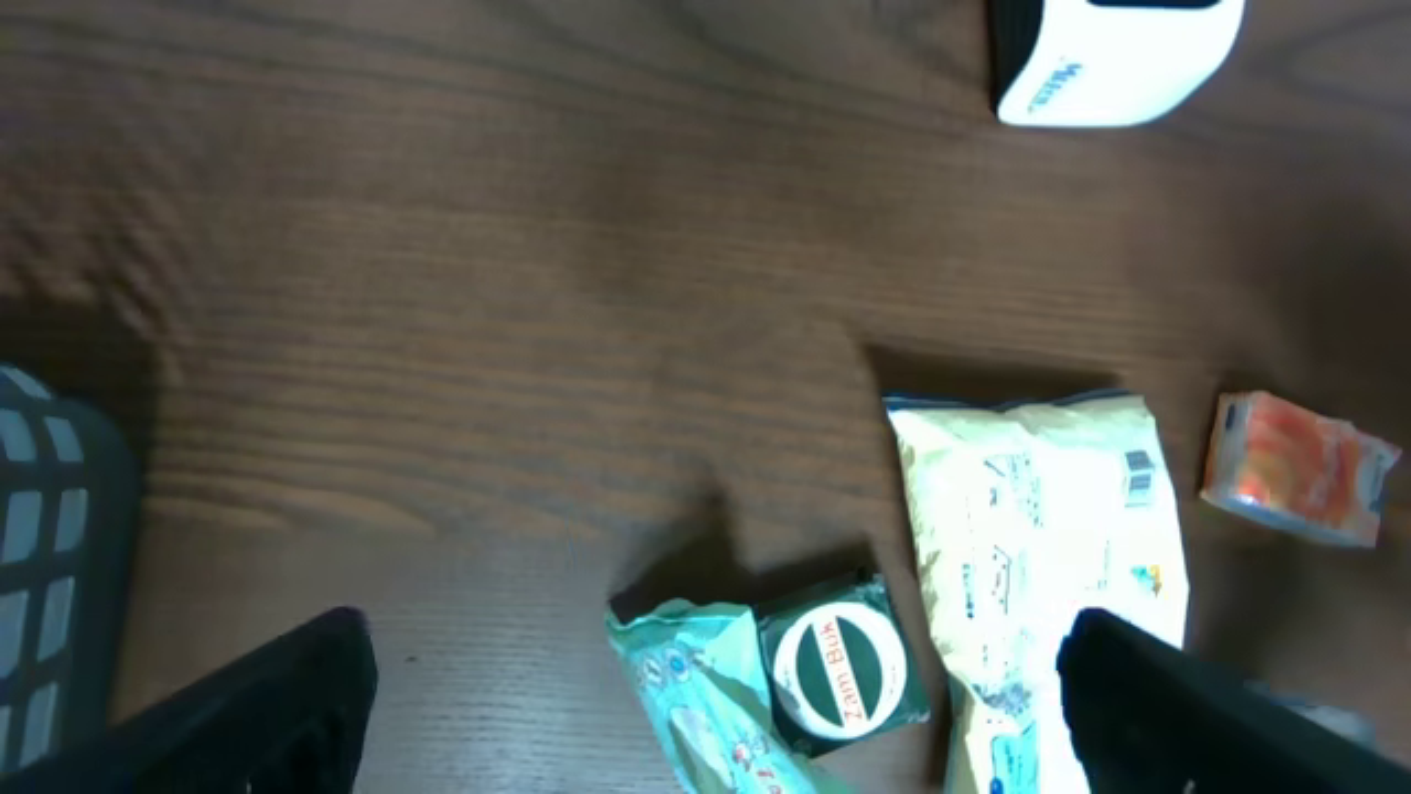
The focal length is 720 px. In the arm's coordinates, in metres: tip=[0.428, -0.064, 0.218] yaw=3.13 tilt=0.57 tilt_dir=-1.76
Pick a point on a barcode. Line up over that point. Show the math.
Barcode: at (1138, 462)
Where the gripper would land: (648, 528)
Error right in the picture ≈ 0.200 m
Error up in the picture ≈ 0.031 m
Picture right, in the arm's axes = (cos(yaw), sin(yaw)) = (cos(3.13), sin(3.13)) = (-1.000, 0.012)
Picture up, in the arm's axes = (-sin(yaw), cos(yaw)) = (-0.012, -1.000)
Move = error right * picture right + error up * picture up = 0.200 * (-1.000, 0.012) + 0.031 * (-0.012, -1.000) = (-0.200, -0.029) m
Target = tip + move = (0.428, -0.064) + (-0.200, -0.029) = (0.228, -0.093) m
Distance to move = sqrt((-0.200)^2 + (-0.029)^2) = 0.202 m
Already lined up (within 0.02 m)? 0.202 >= 0.02, so no
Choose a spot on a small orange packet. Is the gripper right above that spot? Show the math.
Small orange packet: at (1295, 466)
Where the gripper would land: (648, 528)
Error right in the picture ≈ 0.284 m
Error up in the picture ≈ 0.030 m
Picture right, in the arm's axes = (cos(yaw), sin(yaw)) = (cos(3.13), sin(3.13)) = (-1.000, 0.012)
Picture up, in the arm's axes = (-sin(yaw), cos(yaw)) = (-0.012, -1.000)
Move = error right * picture right + error up * picture up = 0.284 * (-1.000, 0.012) + 0.030 * (-0.012, -1.000) = (-0.284, -0.027) m
Target = tip + move = (0.428, -0.064) + (-0.284, -0.027) = (0.144, -0.091) m
Distance to move = sqrt((-0.284)^2 + (-0.027)^2) = 0.285 m
Lined up (within 0.02 m)? 0.285 >= 0.02, so no
